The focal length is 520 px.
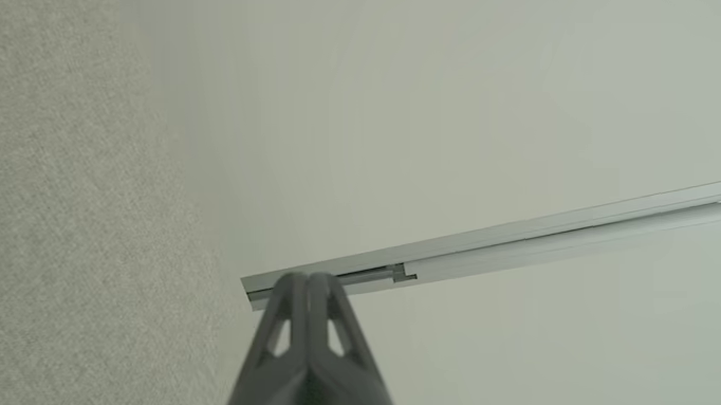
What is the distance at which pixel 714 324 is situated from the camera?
773 mm

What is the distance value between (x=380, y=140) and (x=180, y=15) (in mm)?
295

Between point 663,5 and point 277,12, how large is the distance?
453 mm

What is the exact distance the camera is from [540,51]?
2.165ft

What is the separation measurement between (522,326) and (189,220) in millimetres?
588

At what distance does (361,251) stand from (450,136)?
0.661 ft

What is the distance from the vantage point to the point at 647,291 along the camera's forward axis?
0.762 m

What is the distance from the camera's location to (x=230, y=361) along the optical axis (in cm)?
35.6

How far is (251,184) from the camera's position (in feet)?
2.351

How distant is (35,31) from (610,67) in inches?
24.79

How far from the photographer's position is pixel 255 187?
2.359ft

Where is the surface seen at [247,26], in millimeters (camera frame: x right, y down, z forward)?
(-140, -217, 651)

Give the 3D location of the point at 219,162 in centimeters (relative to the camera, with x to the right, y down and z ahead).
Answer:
(-19.4, -5.6, 70.7)

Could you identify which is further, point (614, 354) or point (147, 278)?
point (614, 354)

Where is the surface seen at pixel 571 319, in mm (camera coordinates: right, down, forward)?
(313, 175, 780)

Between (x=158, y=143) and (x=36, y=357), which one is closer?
(x=36, y=357)

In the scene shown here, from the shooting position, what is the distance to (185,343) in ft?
0.978

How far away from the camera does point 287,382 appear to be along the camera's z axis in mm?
74

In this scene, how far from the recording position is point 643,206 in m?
0.723

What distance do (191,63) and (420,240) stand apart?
387mm

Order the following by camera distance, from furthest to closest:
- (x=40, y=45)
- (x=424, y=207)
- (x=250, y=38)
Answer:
(x=424, y=207)
(x=250, y=38)
(x=40, y=45)

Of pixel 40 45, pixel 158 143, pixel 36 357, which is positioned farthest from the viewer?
pixel 158 143

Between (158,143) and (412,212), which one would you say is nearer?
(158,143)
